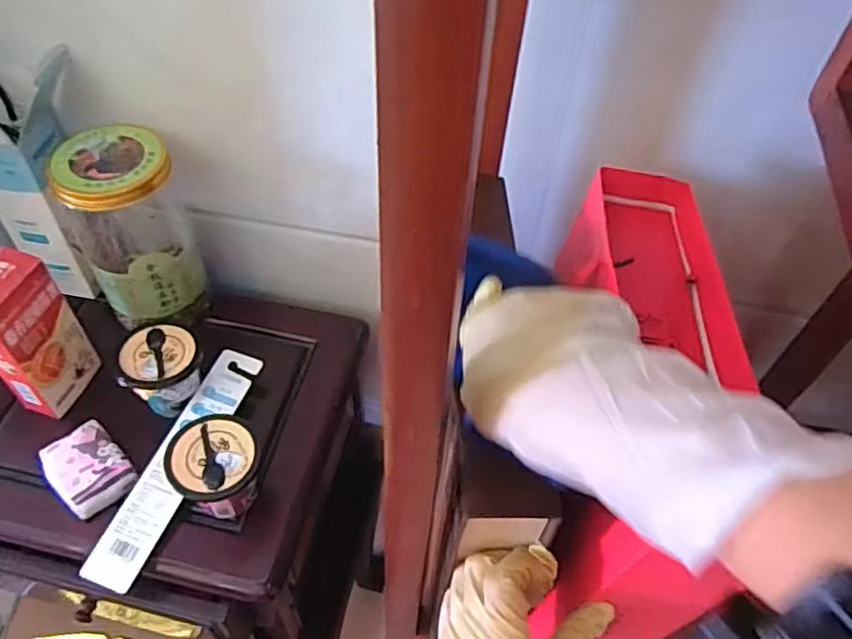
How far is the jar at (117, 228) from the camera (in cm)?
61.1
